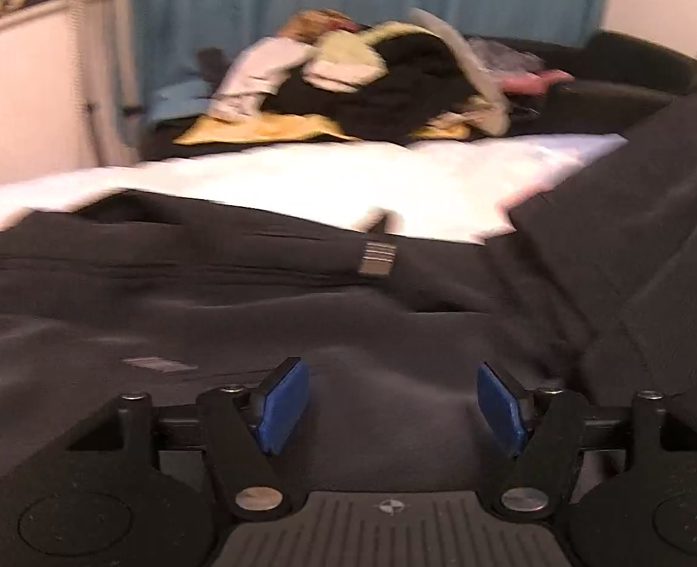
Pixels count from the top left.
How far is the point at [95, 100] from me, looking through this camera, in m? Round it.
~1.02 m.
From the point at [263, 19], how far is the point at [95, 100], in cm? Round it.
~55 cm.
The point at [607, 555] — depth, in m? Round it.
~0.05 m.
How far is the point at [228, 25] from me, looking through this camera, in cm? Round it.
~117 cm.
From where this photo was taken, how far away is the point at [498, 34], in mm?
~1381 mm.
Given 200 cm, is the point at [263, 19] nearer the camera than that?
Yep.
